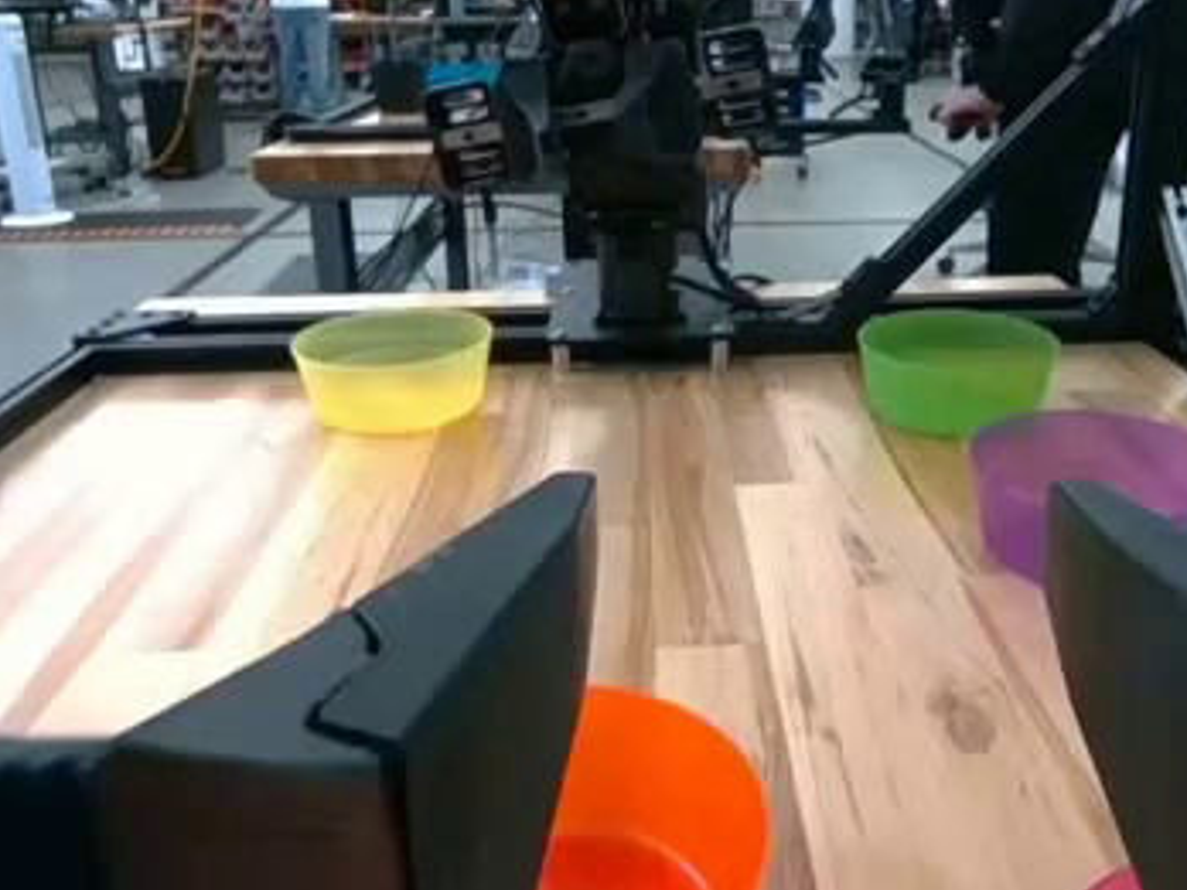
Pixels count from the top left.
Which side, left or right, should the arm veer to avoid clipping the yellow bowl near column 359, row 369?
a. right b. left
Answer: a. right
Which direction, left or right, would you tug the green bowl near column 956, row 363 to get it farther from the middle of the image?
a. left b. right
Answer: b. right
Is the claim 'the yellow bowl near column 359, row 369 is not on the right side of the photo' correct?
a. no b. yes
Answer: b. yes
